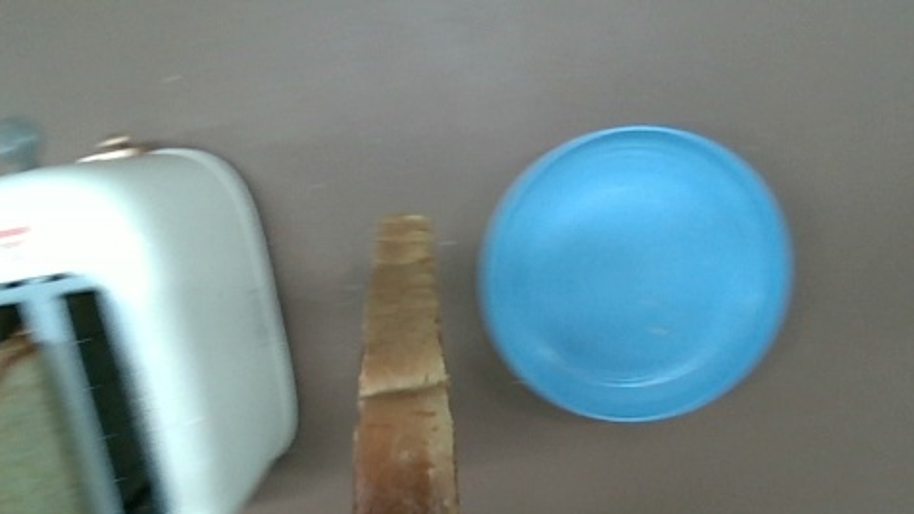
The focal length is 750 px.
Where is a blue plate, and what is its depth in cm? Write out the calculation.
Pixel: (634, 262)
Opposite edges: (480, 273), (789, 273)
Size in pixels = 789 - 480 = 309 px
Real size: about 20.4 cm
Depth = focal length * real size / size in pixels = 750 * 20.4 / 309 = 49.5 cm
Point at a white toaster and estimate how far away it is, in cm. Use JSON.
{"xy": [129, 262], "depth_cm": 36.0}
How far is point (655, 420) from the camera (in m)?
0.531
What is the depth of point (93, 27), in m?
0.490
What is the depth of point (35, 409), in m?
0.366
